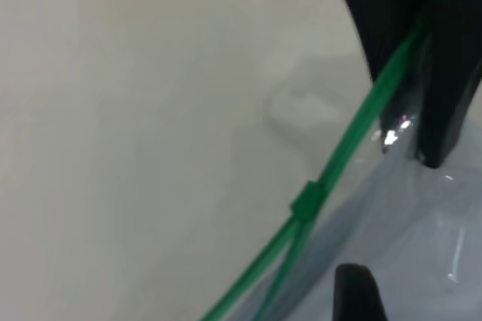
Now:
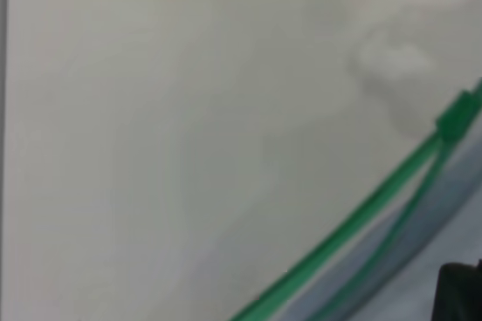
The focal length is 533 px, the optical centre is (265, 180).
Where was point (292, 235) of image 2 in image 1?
[212, 266]
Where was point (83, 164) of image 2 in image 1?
[13, 204]
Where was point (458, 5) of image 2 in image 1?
[354, 49]
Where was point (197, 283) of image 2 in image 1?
[124, 316]
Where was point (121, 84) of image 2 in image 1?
[49, 125]
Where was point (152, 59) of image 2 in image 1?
[78, 101]
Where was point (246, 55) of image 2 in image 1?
[166, 96]
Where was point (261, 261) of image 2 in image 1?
[183, 292]
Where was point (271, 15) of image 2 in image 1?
[189, 58]
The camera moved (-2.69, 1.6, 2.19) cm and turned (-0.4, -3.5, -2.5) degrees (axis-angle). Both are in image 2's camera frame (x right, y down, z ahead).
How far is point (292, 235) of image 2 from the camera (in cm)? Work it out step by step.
Same point in image 1: (212, 266)
Lens distortion: small
Without the rotation = (212, 266) rotated by (0.4, 3.5, 2.5) degrees = (241, 260)
Parallax in x = 241 − 292 = -51 px
Pixels from centre = 241 − 265 = -24 px
Depth = (focal length × move right − pixels from centre × move ahead) ÷ parallax = (533 × (-2.69) − (-24) × 2.19) ÷ (-51) = (-1433.77 − (-52.56)) ÷ (-51) = -1381.21 ÷ (-51) = 27.1 cm
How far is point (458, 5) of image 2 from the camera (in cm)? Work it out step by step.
Same point in image 1: (354, 49)
Lens distortion: small
Without the rotation = (354, 49) rotated by (0.4, 3.5, 2.5) degrees = (394, 48)
Parallax in x = 394 − 458 = -64 px
Pixels from centre = 394 − 265 = 129 px
Depth = (focal length × move right − pixels from centre × move ahead) ÷ parallax = (533 × (-2.69) − 129 × 2.19) ÷ (-64) = (-1433.77 − 282.51) ÷ (-64) = -1716.28 ÷ (-64) = 26.8 cm
